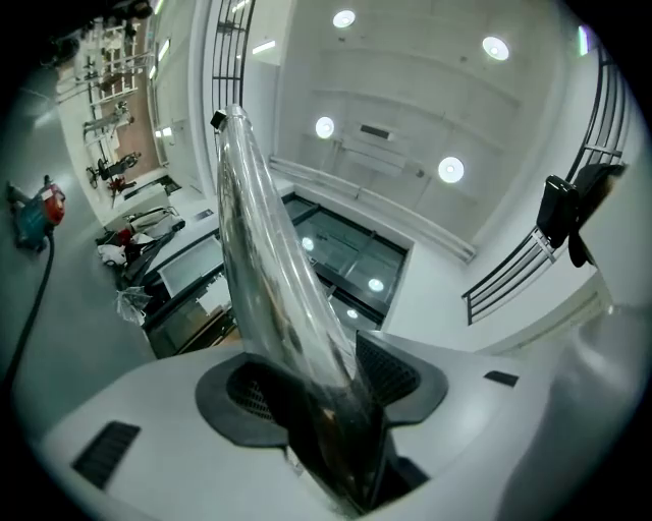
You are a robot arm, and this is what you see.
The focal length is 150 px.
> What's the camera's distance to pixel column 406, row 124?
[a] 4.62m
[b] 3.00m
b
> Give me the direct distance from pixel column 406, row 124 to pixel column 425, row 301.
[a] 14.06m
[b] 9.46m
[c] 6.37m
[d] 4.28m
d
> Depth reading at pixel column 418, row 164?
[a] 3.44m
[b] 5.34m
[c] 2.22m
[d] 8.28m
a
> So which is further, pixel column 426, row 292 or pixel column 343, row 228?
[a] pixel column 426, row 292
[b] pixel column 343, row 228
b
